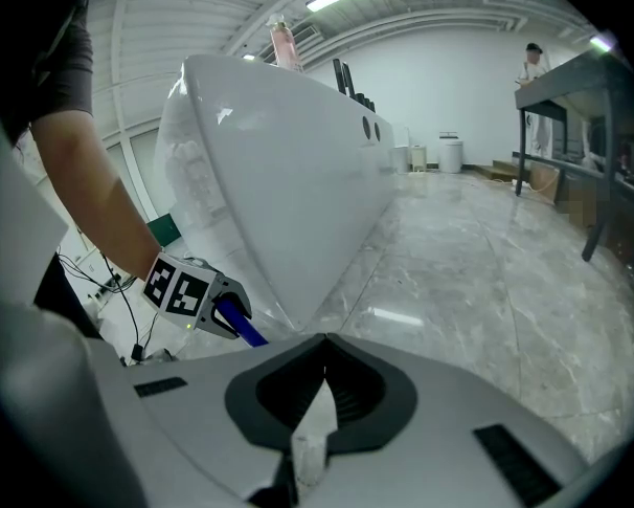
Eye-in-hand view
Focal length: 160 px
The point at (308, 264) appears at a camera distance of 37.3 cm.
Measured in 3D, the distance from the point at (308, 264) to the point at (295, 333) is 17.7 cm.
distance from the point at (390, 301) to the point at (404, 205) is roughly 76.2 cm
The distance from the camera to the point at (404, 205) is 89.4 cm.
